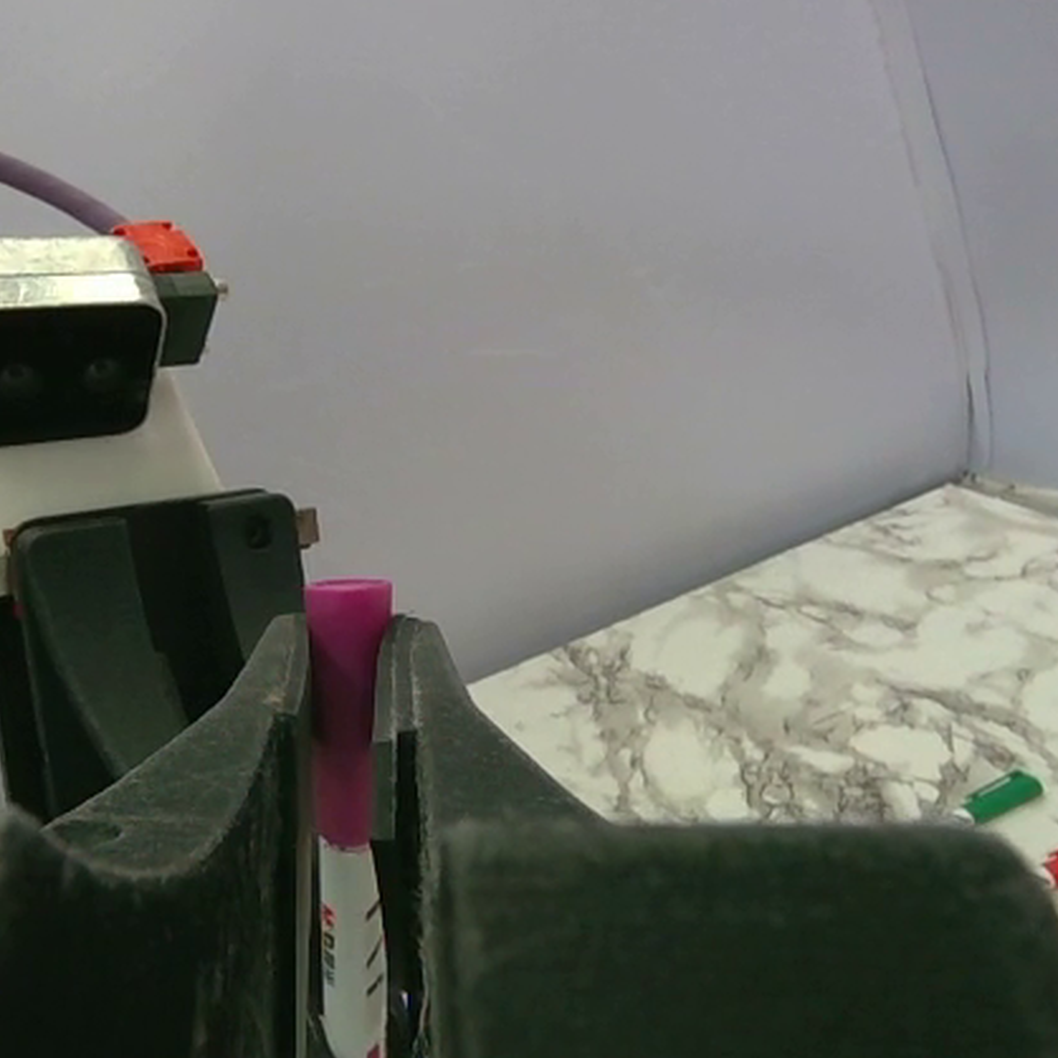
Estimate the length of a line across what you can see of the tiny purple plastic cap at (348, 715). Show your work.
True size ≈ 3.9 cm
Endpoints: (348, 580), (348, 846)
Size in the image = 846 − 580 = 266 px
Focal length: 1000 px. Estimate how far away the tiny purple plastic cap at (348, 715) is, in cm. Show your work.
Depth = focal length × true size / size in the image = 1000 × 3.9 / 266 = 14.7 cm
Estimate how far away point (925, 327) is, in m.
0.820
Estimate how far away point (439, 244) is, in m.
0.723
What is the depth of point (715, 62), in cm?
73.0
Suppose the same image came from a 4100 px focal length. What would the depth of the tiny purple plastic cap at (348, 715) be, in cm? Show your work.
Depth = focal length × true size / size in the image = 4100 × 3.9 / 266 = 60.1 cm
